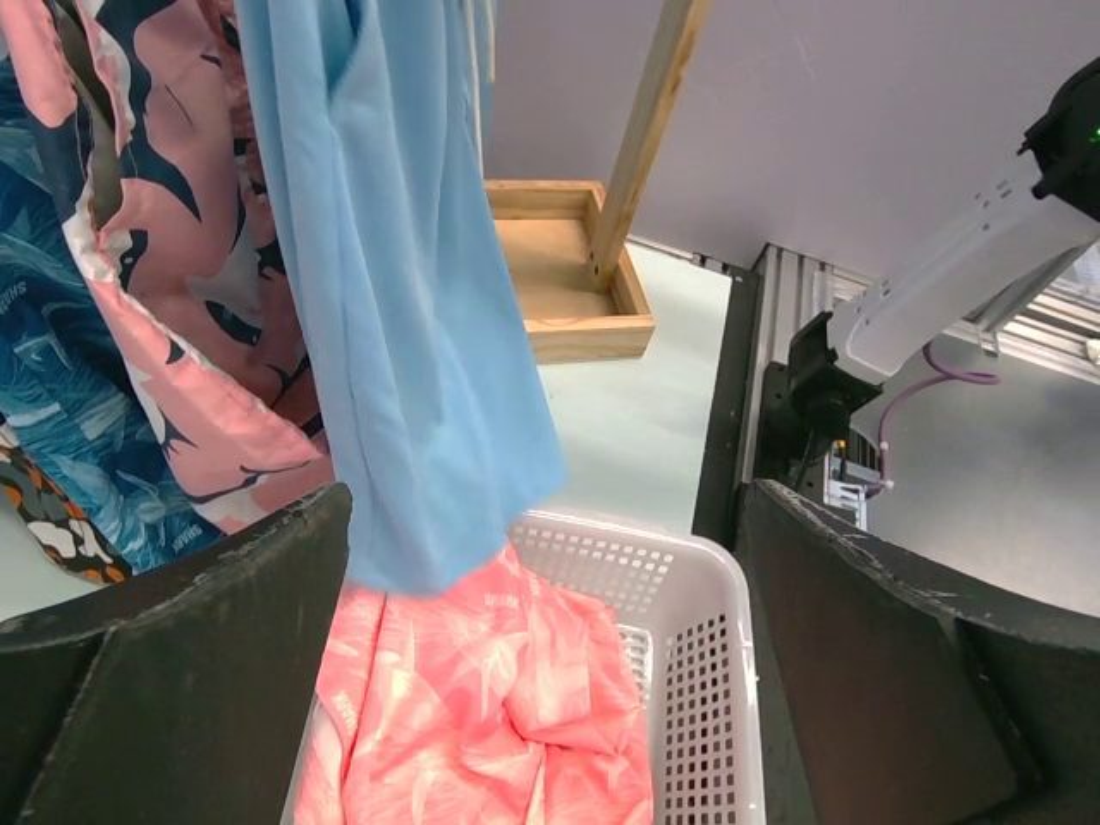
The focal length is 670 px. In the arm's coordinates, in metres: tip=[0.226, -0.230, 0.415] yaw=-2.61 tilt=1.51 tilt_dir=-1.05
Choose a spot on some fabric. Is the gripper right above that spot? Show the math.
Fabric: at (483, 703)
Going straight down, the gripper lands at: (468, 759)
Offset right in the picture: about 0.005 m
Offset up in the picture: about 0.026 m
Picture right, in the arm's axes = (cos(yaw), sin(yaw)) = (cos(-2.61), sin(-2.61)) = (-0.862, -0.507)
Picture up, in the arm's axes = (-sin(yaw), cos(yaw)) = (0.507, -0.862)
Move = offset right * picture right + offset up * picture up = 0.005 * (-0.862, -0.507) + 0.026 * (0.507, -0.862) = (0.009, -0.025) m
Target = tip + move = (0.226, -0.230) + (0.009, -0.025) = (0.235, -0.255) m
Distance to move = sqrt(0.009^2 + (-0.025)^2) = 0.027 m
Lined up (within 0.02 m)? 0.027 >= 0.02, so no
